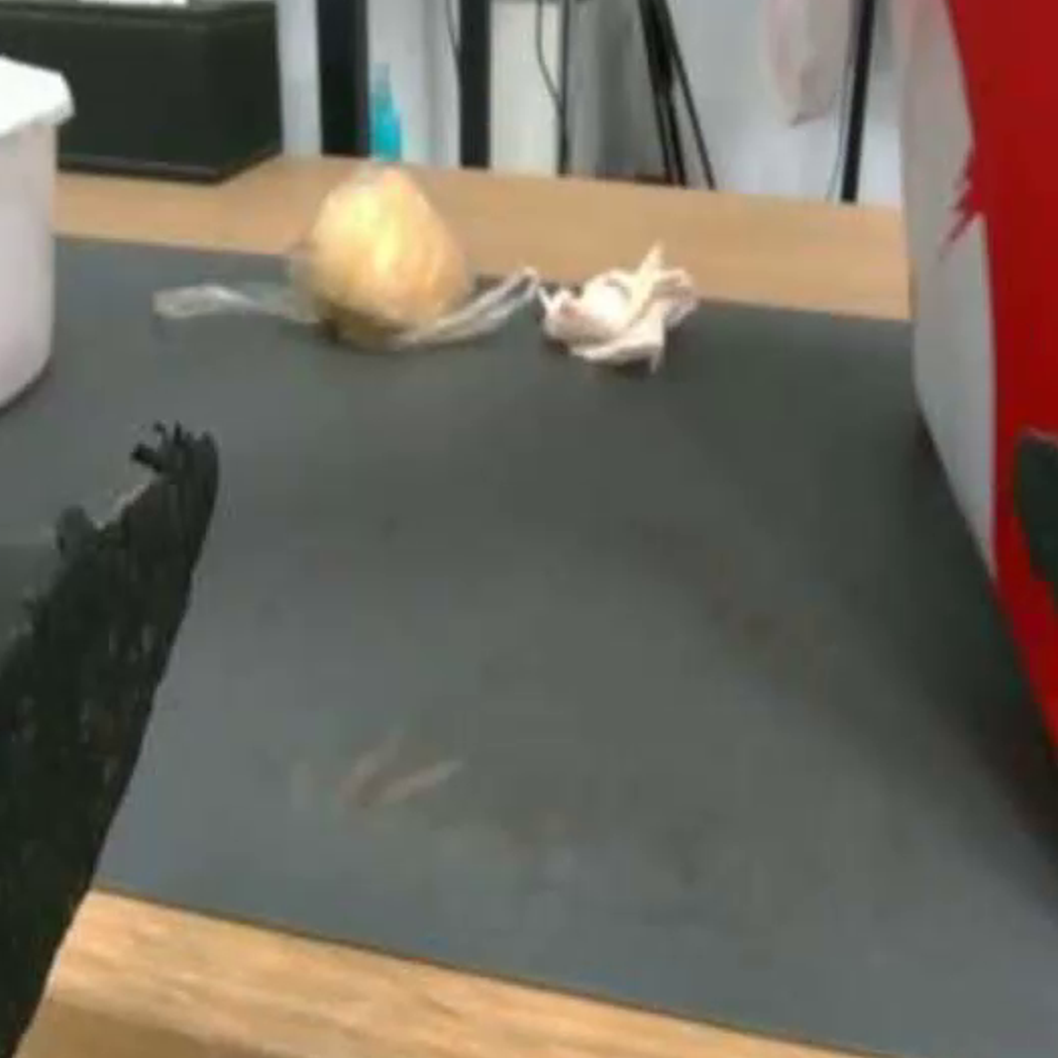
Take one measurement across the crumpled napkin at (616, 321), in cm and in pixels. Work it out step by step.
Real size ~ 7.5 cm
Endpoints: (559, 344), (695, 292)
Size in the image = sqrt((695 - 559)**2 + (344 - 292)**2) = 146 px
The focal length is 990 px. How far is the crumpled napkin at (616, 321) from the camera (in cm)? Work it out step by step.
Depth = focal length * real size / size in the image = 990 * 7.5 / 146 = 50.9 cm
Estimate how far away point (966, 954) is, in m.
0.224
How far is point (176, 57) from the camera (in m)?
0.732
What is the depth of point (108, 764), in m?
0.098
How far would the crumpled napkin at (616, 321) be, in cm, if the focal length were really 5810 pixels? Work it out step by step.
Depth = focal length * real size / size in the image = 5810 * 7.5 / 146 = 298.5 cm
